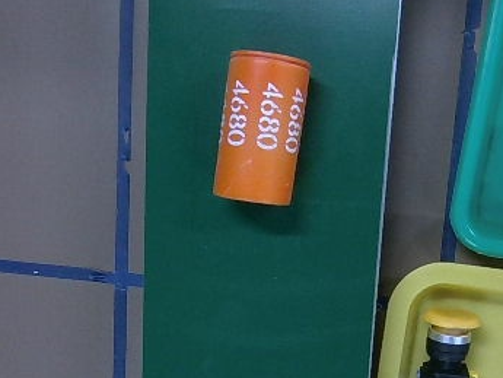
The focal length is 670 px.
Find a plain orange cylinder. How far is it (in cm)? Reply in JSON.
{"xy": [266, 85], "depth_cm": 37.1}
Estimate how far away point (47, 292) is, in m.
0.521
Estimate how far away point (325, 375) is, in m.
0.430
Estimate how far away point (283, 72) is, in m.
0.372
